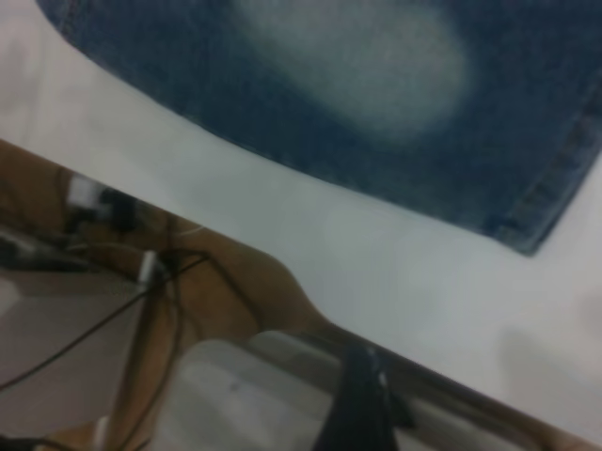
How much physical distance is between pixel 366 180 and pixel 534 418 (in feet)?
0.58

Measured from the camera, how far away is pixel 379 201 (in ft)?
1.26

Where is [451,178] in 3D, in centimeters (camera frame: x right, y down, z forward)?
(9.9, -3.3, 36.3)

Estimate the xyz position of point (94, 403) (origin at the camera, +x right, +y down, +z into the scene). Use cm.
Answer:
(-48.8, 42.1, 140.0)

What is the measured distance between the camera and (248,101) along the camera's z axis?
1.411 ft

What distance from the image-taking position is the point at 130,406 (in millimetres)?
1504

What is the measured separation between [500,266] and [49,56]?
0.43m

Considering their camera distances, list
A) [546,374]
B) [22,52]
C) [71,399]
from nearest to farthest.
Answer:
[546,374]
[22,52]
[71,399]

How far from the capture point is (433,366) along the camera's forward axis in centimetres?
36.1

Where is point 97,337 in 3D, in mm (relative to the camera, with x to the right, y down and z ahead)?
(-464, 252, 1347)

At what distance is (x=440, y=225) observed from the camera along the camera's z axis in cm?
36.6

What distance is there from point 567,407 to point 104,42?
442mm

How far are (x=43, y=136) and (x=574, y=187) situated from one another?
0.44 meters

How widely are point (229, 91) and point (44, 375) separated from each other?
101.4cm

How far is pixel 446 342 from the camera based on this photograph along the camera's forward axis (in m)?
0.36

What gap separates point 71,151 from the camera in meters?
0.50

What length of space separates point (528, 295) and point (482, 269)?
30 mm

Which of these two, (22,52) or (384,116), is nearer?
(384,116)

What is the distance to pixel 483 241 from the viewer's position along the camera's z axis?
1.159ft

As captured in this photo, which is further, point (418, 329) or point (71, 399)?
point (71, 399)

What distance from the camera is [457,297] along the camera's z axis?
35.7cm

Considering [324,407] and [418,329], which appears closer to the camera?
[418,329]

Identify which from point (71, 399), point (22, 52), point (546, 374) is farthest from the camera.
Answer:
point (71, 399)
